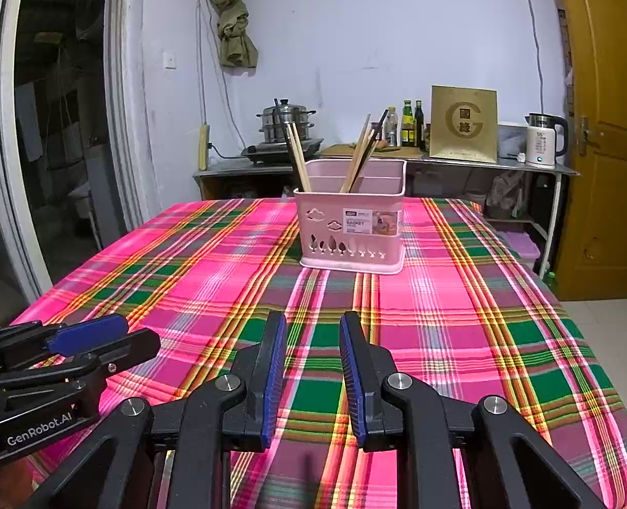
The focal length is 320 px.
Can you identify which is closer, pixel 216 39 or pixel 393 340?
pixel 393 340

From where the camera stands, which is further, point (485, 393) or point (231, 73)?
point (231, 73)

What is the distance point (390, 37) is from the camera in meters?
1.37

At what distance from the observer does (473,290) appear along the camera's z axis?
1.159 ft

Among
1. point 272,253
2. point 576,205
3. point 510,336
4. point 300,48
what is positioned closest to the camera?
point 510,336

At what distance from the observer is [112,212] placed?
1670 millimetres

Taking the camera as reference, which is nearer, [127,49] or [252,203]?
[252,203]

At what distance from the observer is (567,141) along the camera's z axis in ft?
3.13

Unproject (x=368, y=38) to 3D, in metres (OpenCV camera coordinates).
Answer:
(0.304, -1.169, 1.403)

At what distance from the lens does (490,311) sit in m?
0.31

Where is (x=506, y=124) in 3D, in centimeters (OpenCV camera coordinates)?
(91.8, -60.6, 119.2)

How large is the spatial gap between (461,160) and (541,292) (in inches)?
39.71

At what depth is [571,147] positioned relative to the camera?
39.62 inches

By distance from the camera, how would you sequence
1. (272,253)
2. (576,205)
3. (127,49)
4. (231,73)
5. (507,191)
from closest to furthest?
(272,253)
(127,49)
(576,205)
(507,191)
(231,73)

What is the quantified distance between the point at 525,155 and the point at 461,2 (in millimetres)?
927

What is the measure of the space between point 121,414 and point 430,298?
34.2 centimetres

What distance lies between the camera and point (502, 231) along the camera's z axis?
1442mm

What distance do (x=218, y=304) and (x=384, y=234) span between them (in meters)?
0.23

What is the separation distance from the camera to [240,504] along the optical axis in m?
0.15

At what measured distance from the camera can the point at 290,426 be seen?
8.36 inches

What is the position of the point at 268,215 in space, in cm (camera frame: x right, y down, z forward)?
(-9.7, -8.4, 67.6)

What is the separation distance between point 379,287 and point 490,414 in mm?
320

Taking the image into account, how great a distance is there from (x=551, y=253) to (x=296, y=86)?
1.66 metres
